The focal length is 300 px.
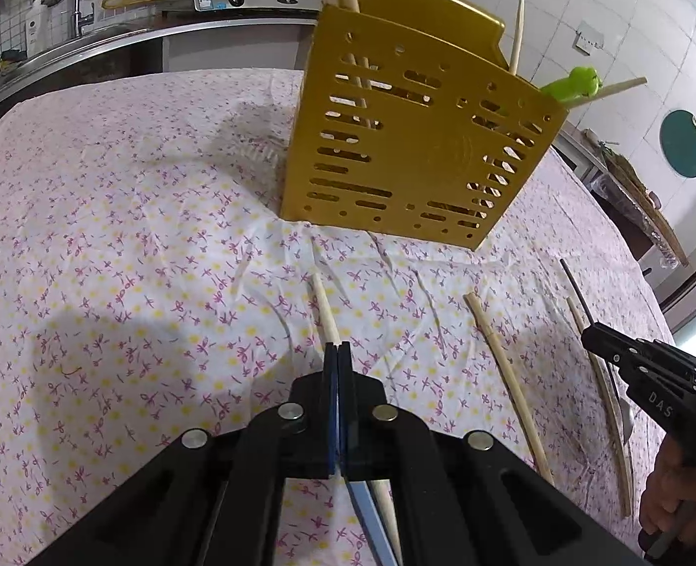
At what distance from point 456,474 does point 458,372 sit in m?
0.097

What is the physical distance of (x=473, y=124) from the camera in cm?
13.8

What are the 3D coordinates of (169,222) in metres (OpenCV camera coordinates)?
(-0.105, -0.035, 0.156)

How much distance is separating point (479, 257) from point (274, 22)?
994 mm

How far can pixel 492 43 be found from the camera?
0.151 meters

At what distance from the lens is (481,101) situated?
0.126 meters

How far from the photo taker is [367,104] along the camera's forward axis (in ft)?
0.421

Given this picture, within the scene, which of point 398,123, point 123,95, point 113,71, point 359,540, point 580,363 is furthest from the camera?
point 113,71

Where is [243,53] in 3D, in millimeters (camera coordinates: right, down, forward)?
(-343, -769, 767)

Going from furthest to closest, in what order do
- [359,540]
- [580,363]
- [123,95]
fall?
1. [123,95]
2. [580,363]
3. [359,540]

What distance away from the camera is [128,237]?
14.2cm

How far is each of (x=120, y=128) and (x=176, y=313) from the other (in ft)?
0.678

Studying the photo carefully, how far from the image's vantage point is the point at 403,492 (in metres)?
0.054

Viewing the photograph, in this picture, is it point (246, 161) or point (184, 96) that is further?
point (184, 96)

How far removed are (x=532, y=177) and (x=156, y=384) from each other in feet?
1.507

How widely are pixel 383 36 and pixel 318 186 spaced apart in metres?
0.092

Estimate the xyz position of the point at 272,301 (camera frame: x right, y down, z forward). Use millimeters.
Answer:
(-38, 9, 150)

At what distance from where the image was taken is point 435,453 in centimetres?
6.3

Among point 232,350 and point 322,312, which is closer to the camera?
point 232,350

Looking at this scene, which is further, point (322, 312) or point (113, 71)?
point (113, 71)

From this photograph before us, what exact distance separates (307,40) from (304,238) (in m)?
1.162

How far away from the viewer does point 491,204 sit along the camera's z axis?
0.188 m

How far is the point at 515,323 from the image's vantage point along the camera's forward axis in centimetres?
18.9
